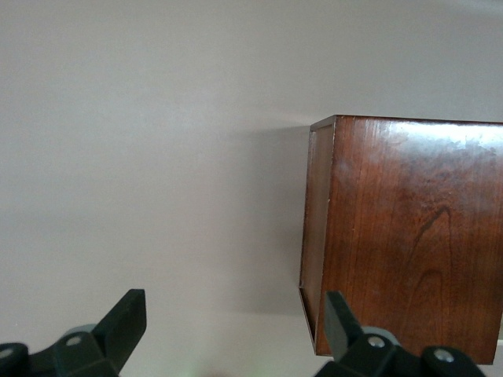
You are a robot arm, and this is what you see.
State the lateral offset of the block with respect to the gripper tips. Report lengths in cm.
21.3 to the right

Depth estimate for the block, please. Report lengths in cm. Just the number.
40.9

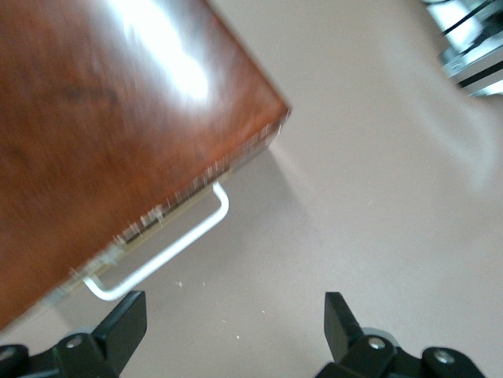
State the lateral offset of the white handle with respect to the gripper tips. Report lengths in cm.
15.2 to the left

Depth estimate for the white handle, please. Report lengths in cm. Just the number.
30.4

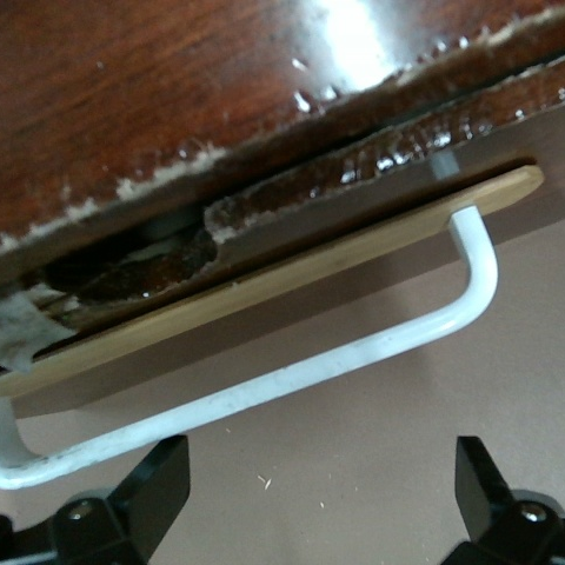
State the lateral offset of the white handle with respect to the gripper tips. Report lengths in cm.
9.2 to the left

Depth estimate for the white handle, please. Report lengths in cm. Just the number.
13.3

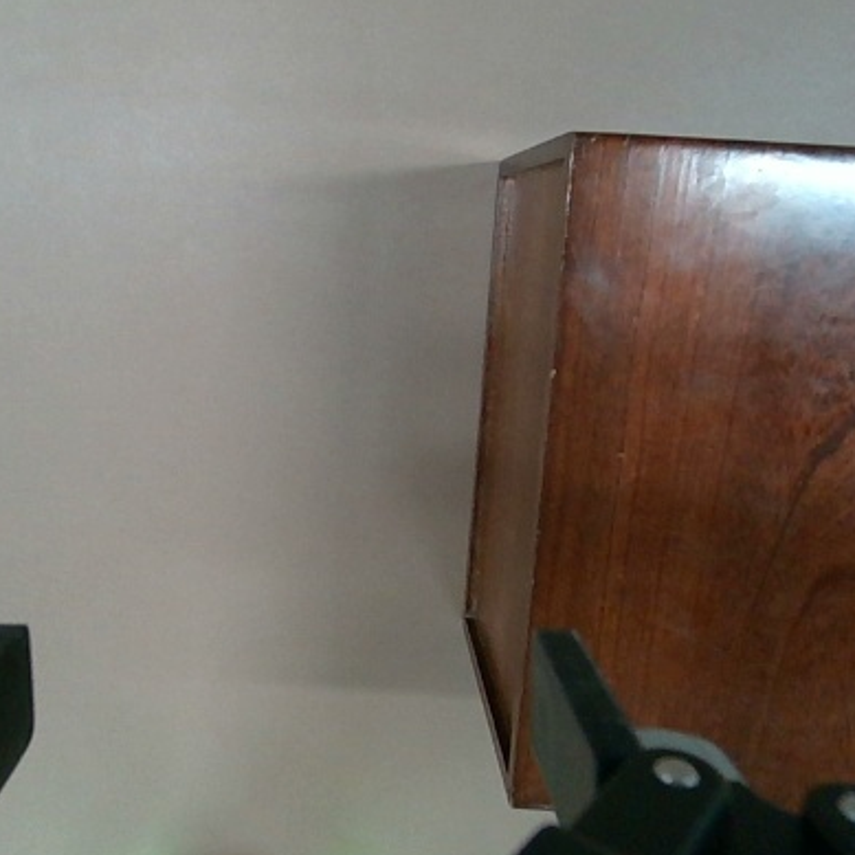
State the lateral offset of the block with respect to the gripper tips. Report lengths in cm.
21.2 to the right

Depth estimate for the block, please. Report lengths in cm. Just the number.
40.7

